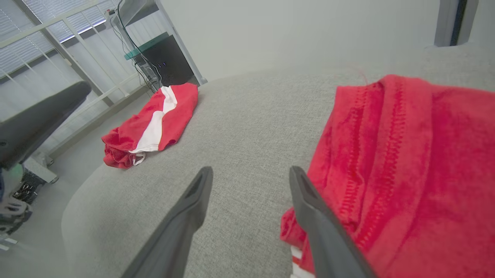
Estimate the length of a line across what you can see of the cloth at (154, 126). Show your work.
Physical size ~ 21.2 cm
Opposite edges: (108, 165), (197, 90)
Apparent size = sqrt((197 - 108)**2 + (165 - 90)**2) = 116 px
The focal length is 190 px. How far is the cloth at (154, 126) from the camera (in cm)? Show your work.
Depth = focal length * physical size / apparent size = 190 * 21.2 / 116 = 34.7 cm
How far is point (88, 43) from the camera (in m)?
2.440
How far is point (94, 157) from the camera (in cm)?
204.2
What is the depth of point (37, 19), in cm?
202.3
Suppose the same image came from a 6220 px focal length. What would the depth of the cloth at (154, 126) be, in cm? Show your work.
Depth = focal length * physical size / apparent size = 6220 * 21.2 / 116 = 1136.8 cm
